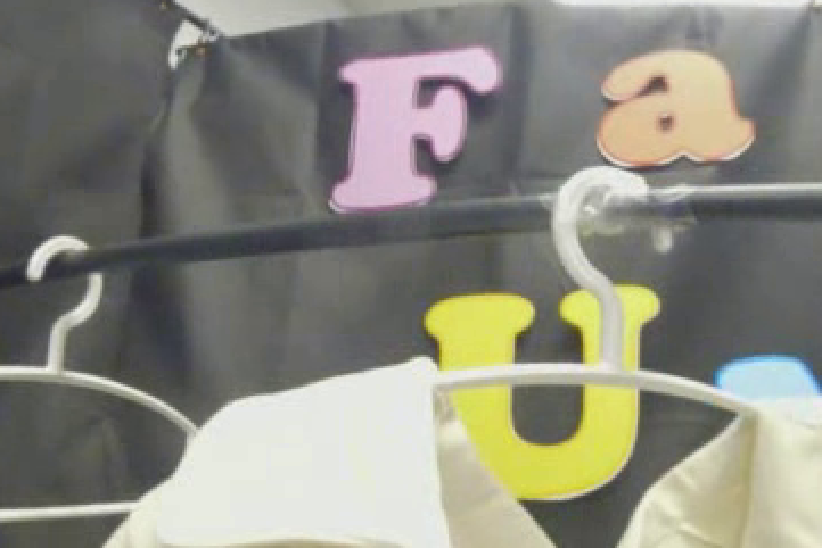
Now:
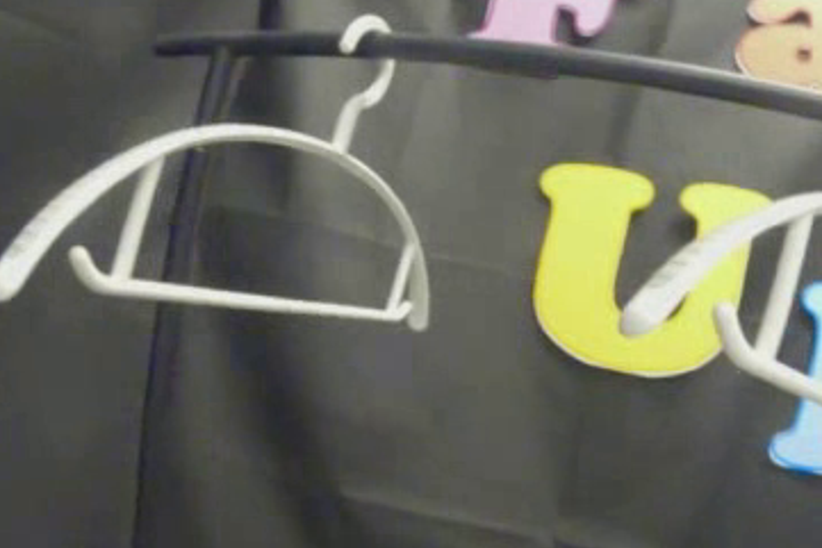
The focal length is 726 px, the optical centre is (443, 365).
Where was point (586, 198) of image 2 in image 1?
[469, 331]
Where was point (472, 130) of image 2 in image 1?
[353, 281]
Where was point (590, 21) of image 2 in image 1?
[446, 144]
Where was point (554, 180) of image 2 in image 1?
[437, 318]
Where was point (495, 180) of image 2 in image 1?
[383, 328]
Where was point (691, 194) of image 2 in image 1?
[570, 304]
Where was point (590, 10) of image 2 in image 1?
[445, 132]
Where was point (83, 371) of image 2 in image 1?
out of view
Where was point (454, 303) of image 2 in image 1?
hidden
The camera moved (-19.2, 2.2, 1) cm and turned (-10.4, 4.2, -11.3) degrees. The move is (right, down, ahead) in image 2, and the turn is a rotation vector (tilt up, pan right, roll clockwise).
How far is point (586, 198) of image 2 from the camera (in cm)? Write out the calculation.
Match in image 1: (469, 331)
Lens distortion: too large to triangulate
Estimated depth ≈ 91.8 cm
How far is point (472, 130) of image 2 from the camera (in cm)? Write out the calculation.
Match in image 1: (353, 281)
Lens distortion: too large to triangulate
Estimated depth ≈ 95.3 cm
